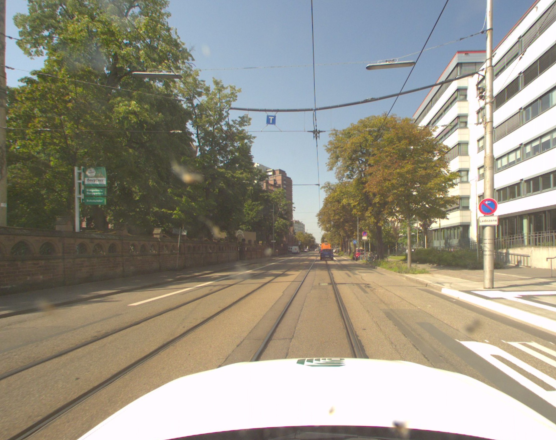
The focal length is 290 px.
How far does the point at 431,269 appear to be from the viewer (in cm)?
1854

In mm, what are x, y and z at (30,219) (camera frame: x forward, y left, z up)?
(14834, 10912, -64)

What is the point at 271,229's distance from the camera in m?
69.3

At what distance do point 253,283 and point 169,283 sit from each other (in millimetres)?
4955

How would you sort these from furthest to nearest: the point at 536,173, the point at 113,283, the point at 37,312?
the point at 536,173
the point at 113,283
the point at 37,312

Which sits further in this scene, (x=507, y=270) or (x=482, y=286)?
(x=507, y=270)

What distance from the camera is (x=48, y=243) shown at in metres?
12.8

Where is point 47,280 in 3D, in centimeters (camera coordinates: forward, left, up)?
(1242, 872, -235)

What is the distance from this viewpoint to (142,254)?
18.5 metres

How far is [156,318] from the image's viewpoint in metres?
6.93

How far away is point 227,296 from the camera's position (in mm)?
9825

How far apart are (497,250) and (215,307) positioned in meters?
21.8

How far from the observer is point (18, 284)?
11.3 meters

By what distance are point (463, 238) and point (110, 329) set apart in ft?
113

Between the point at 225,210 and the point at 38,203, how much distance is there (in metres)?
21.1

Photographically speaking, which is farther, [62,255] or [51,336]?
[62,255]

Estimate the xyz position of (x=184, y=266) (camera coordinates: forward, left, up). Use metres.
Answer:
(23.39, 6.92, -3.60)

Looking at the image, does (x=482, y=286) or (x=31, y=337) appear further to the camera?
(x=482, y=286)

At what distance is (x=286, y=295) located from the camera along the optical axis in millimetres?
9854

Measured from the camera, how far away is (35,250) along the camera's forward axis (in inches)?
477

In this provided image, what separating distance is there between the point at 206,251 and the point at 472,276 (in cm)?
2207

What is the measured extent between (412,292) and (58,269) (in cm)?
1387

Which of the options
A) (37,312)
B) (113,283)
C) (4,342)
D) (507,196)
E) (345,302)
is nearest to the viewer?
(4,342)
